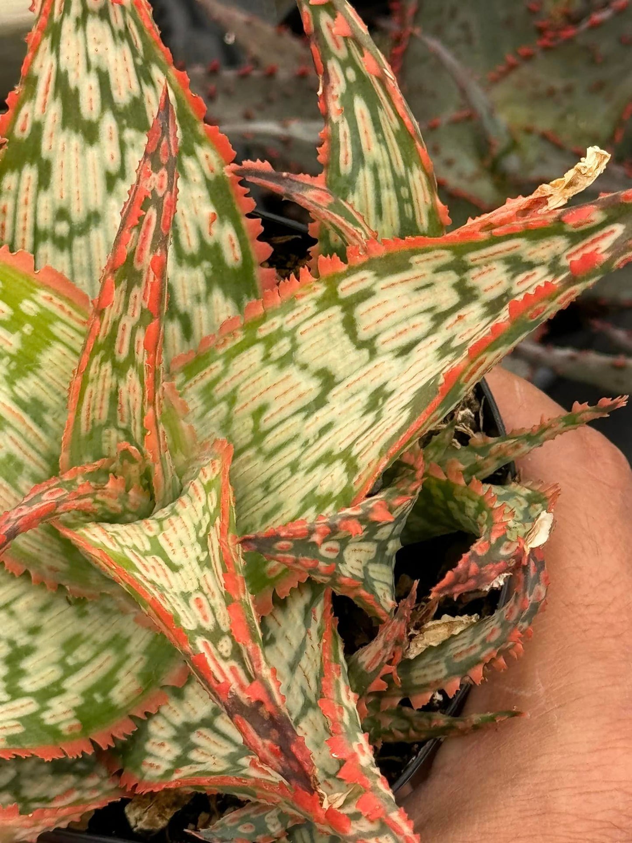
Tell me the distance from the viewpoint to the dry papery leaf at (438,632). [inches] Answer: 10.1 in
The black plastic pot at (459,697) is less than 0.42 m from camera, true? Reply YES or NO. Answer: YES
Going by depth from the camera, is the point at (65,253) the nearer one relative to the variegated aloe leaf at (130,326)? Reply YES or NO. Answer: NO
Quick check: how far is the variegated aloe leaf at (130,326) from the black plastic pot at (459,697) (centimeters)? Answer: 11.3 cm
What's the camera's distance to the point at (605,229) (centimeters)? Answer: 19.3 cm
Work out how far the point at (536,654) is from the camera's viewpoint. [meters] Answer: 0.266 m
